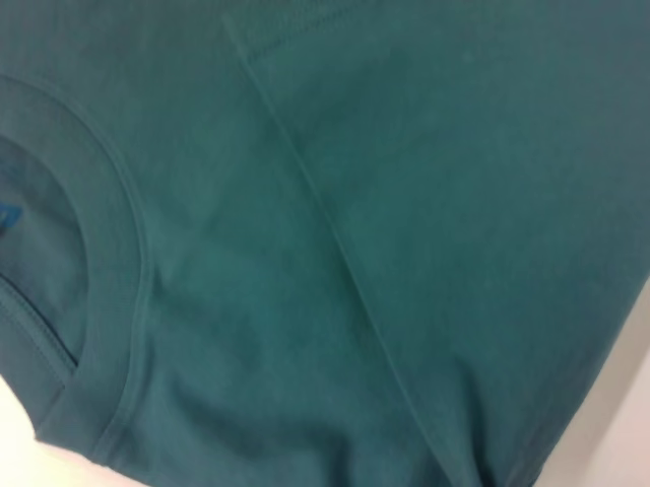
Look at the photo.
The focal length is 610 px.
(1) Say the depth of the point at (370, 199). Reply in plain English.
Solution: I'd estimate 22.9 centimetres.
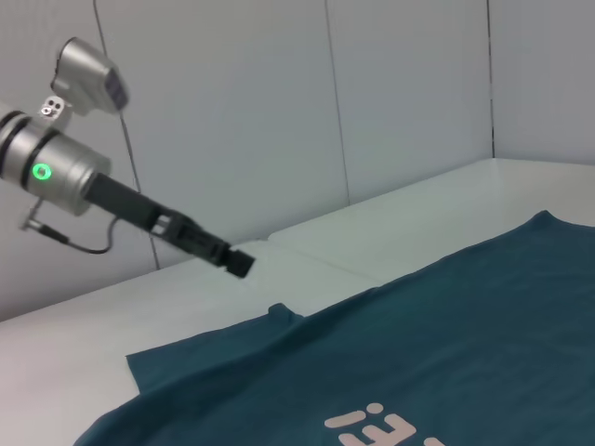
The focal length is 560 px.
(2) Say the depth of the point at (355, 214). Reply in plain English.
Solution: I'd estimate 103.4 centimetres.
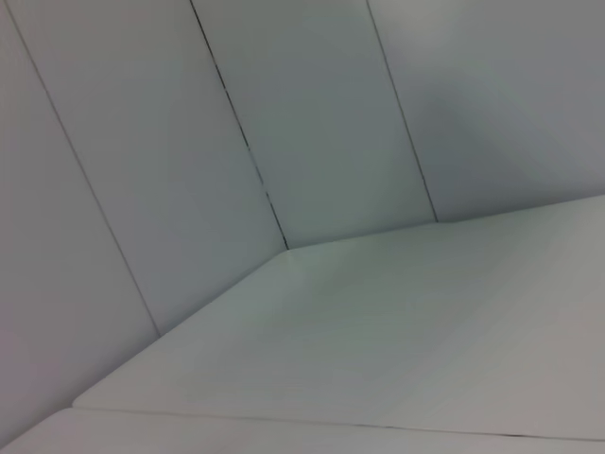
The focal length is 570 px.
(3) Say the depth of the point at (236, 418). Reply in plain English.
Solution: I'd estimate 65.3 centimetres.
